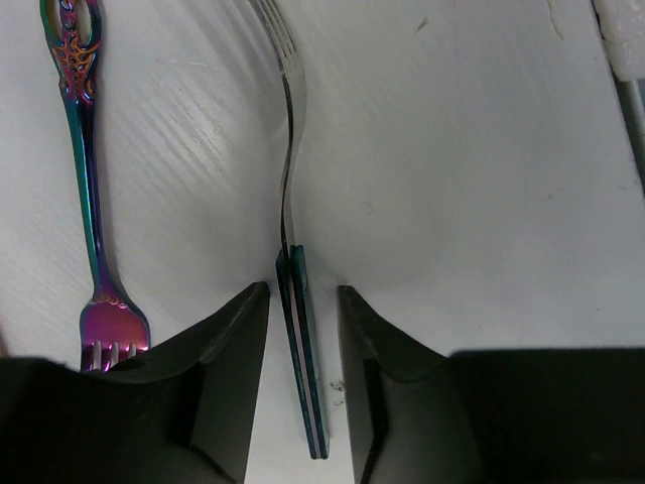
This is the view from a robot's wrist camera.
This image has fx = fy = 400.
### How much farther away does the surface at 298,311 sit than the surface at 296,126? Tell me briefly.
It's 32 millimeters farther away.

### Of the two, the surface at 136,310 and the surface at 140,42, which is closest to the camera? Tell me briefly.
That would be the surface at 140,42.

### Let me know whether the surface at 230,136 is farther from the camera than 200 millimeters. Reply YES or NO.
NO.

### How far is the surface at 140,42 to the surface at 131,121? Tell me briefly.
~22 millimeters

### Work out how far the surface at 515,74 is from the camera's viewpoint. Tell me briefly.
About 112 millimeters.

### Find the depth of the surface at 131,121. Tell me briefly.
The camera is 117 millimeters from the surface at 131,121.

